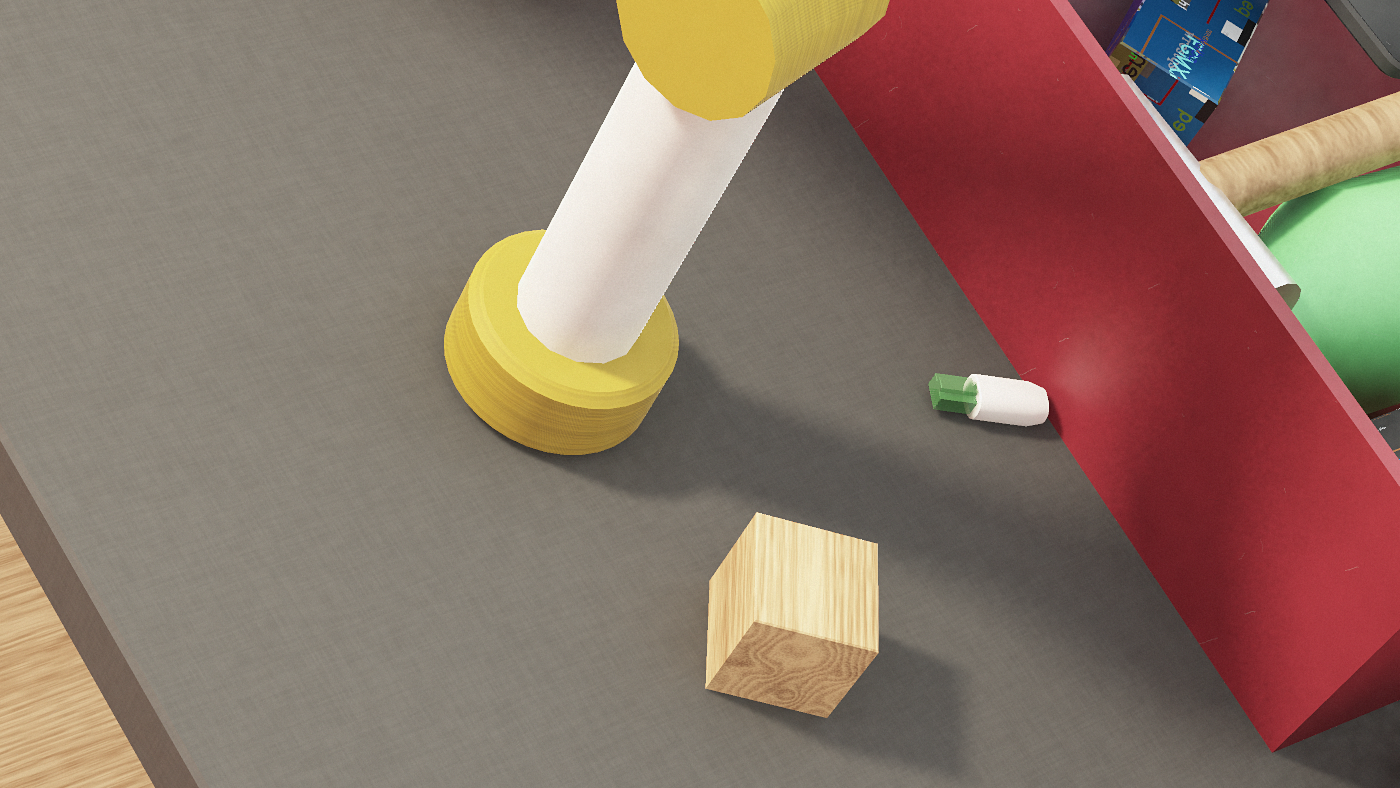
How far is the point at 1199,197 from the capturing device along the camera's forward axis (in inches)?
40.12

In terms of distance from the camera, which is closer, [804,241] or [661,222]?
[661,222]

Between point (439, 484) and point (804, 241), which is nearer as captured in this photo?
point (439, 484)

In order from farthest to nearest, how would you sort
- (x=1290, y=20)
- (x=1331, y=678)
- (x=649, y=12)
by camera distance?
1. (x=1290, y=20)
2. (x=1331, y=678)
3. (x=649, y=12)

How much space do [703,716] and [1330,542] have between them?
0.724 feet

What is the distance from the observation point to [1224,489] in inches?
40.78

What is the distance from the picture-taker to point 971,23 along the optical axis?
1088 mm

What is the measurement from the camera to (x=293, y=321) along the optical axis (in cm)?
99.7

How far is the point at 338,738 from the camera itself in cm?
90.8

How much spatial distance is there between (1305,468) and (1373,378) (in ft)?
0.378

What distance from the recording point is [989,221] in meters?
1.104

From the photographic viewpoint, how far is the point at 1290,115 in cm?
125.7

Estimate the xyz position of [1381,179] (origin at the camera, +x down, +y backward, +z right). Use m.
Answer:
(-0.081, -1.126, 0.258)

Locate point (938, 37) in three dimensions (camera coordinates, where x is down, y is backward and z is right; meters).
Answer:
(-0.132, -1.105, 0.088)

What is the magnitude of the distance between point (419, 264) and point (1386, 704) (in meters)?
0.383

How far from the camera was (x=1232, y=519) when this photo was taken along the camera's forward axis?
103.6 centimetres
